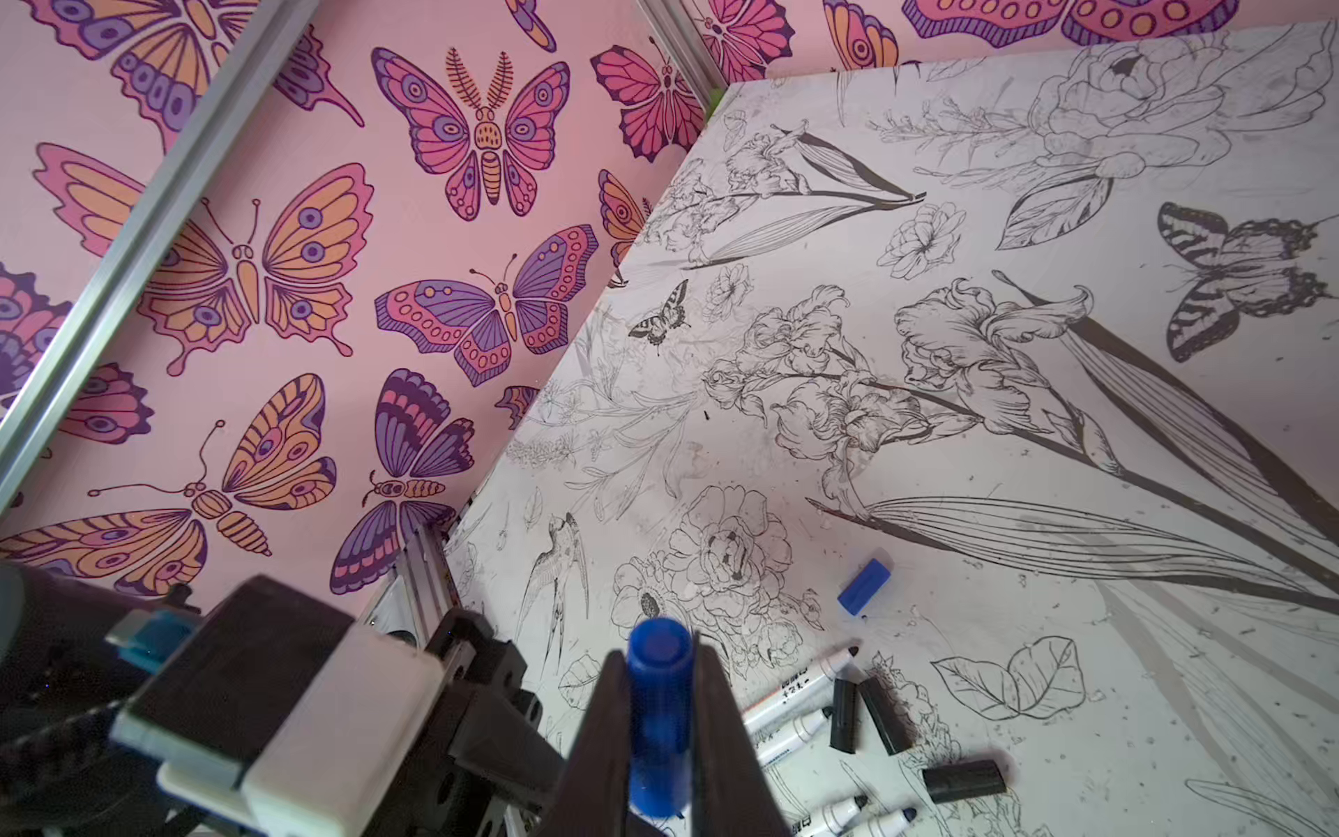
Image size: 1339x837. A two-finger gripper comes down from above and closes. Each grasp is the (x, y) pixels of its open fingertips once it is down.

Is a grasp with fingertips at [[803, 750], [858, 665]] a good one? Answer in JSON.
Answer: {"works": false, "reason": "slips"}

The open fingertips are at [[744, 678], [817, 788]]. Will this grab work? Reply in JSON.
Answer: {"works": true}

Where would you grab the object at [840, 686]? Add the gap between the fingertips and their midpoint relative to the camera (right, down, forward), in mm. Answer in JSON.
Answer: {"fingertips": [[811, 651], [852, 771]], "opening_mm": 60, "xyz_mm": [106, 171, 286]}

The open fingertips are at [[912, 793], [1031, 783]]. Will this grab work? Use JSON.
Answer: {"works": true}

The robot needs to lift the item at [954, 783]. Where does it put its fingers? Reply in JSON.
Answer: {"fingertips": [[946, 736], [987, 830]]}

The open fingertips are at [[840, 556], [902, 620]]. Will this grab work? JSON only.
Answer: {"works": true}

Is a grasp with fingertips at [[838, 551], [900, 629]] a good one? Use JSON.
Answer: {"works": true}

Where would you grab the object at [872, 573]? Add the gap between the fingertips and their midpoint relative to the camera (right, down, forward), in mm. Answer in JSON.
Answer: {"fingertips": [[845, 567], [890, 612]], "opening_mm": 35, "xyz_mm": [133, 108, 299]}

